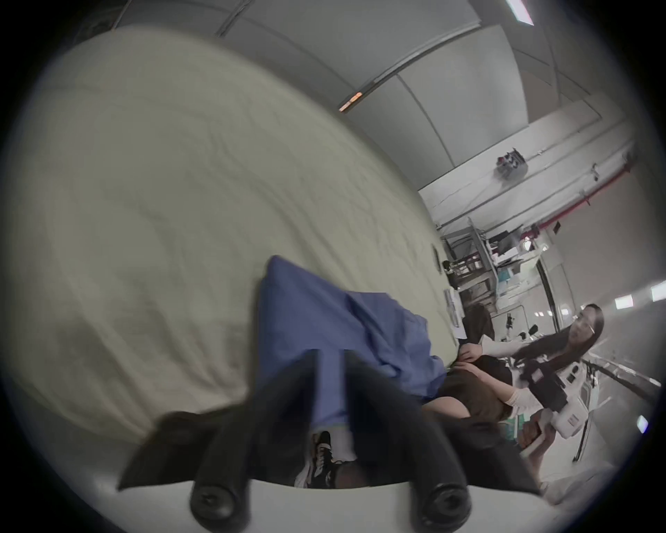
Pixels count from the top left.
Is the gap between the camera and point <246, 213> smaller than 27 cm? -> yes
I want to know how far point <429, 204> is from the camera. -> 237.8 cm.
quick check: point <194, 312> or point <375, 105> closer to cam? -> Point <194, 312> is in front.
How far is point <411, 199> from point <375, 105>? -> About 82.8 cm.
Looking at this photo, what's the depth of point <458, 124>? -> It's about 116.2 cm away.
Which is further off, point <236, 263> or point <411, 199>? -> Point <411, 199>, it's more distant.
